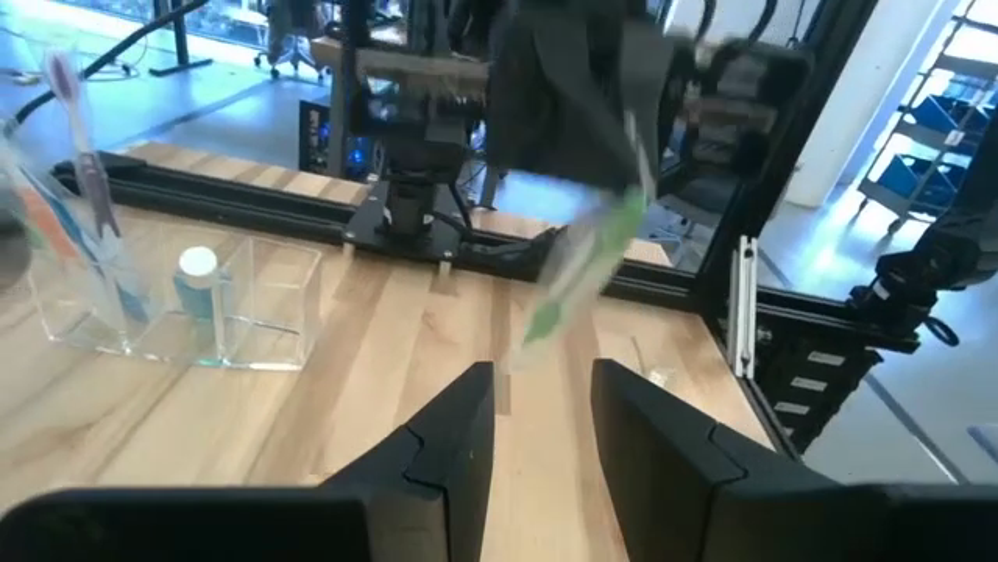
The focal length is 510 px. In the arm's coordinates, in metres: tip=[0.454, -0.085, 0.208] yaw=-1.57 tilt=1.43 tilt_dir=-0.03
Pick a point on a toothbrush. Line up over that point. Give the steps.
Toothbrush: pixel (64, 80)
Spot straight below the gripper: below the picture
Offset right in the picture ~ -0.278 m
Offset up in the picture ~ 0.241 m
Picture right, in the arm's axes = (cos(yaw), sin(yaw)) = (cos(-1.57), sin(-1.57)) = (0.001, -1.000)
Picture up, in the arm's axes = (-sin(yaw), cos(yaw)) = (1.000, 0.001)
Move = offset right * picture right + offset up * picture up = -0.278 * (0.001, -1.000) + 0.241 * (1.000, 0.001) = (0.241, 0.278) m
New position = tip + move = (0.454, -0.085) + (0.241, 0.278) = (0.695, 0.193) m
Length of the move = sqrt(0.241**2 + 0.278**2) = 0.368 m
Lined up before moving (within 0.02 m)? 0.368 >= 0.02, so no
